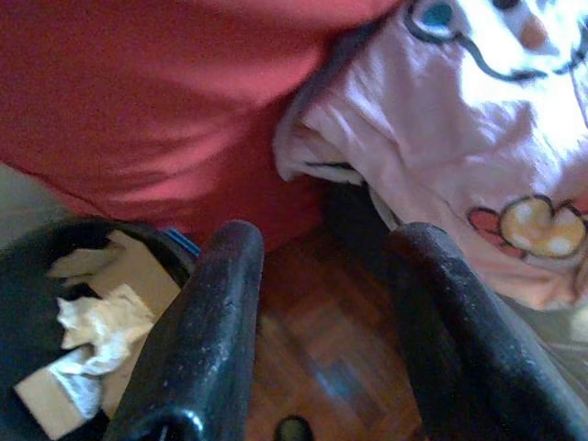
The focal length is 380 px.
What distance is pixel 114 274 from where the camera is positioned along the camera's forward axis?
0.536 meters

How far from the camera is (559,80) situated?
32.2 centimetres

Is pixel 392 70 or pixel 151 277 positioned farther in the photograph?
pixel 151 277

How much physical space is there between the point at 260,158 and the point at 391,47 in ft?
0.656

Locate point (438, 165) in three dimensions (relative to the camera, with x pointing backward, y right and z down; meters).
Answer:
(-0.341, 0.133, -0.050)

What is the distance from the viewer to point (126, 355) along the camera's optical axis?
0.503m

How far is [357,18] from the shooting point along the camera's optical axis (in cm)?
29.4

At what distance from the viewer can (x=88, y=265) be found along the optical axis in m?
0.514

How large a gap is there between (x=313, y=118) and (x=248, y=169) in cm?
11.5

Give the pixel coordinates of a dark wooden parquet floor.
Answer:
(317,340)

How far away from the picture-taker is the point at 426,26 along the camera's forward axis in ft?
1.120

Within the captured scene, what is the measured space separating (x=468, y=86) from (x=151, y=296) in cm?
46.5

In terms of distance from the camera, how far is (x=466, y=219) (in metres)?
0.328

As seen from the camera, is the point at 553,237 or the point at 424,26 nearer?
the point at 553,237

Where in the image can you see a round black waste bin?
(23,276)

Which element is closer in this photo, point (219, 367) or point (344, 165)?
point (219, 367)

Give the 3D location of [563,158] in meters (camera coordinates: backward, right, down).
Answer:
(-0.292, 0.215, -0.049)

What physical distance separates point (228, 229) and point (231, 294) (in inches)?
1.23

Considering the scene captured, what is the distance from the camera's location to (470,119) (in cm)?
32.2
